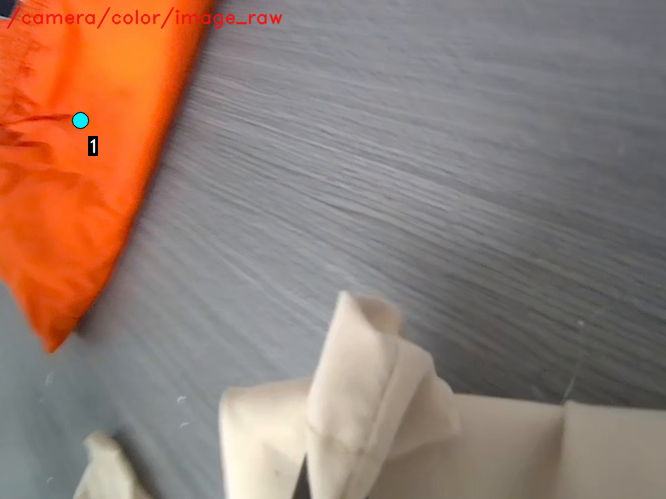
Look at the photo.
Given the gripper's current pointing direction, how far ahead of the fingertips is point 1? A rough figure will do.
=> 25 cm in the pointing direction.
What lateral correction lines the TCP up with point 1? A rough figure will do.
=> Looks like 19 cm to the left.
